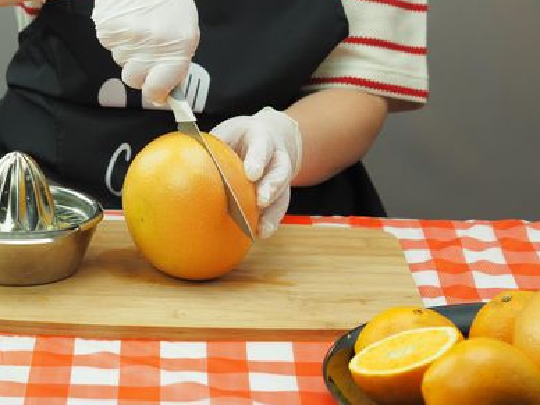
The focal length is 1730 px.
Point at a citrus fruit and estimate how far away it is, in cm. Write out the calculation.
Pixel: (187, 206)
Edge pixels: (163, 135), (212, 277)
Size in the image = √((212 - 163)² + (277 - 135)²) = 150 px
Actual size ≈ 11.7 cm
Distance = focal length × actual size / size in the image = 1730 × 11.7 / 150 = 134.9 cm
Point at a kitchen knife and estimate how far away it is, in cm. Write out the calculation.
Pixel: (198, 137)
Edge pixels: (171, 91), (253, 240)
Size in the image = √((253 - 171)² + (240 - 91)²) = 170 px
Actual size ≈ 13.6 cm
Distance = focal length × actual size / size in the image = 1730 × 13.6 / 170 = 138.4 cm
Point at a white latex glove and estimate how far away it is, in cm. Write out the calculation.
Pixel: (266, 159)
Edge pixels: (258, 112), (277, 227)
Size in the image = √((277 - 258)² + (227 - 112)²) = 117 px
Actual size ≈ 9.7 cm
Distance = focal length × actual size / size in the image = 1730 × 9.7 / 117 = 143.4 cm
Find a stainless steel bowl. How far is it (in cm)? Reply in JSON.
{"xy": [29, 244], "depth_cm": 132.4}
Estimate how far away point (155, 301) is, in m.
1.335
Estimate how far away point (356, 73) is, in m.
1.733
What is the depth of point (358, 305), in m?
1.347
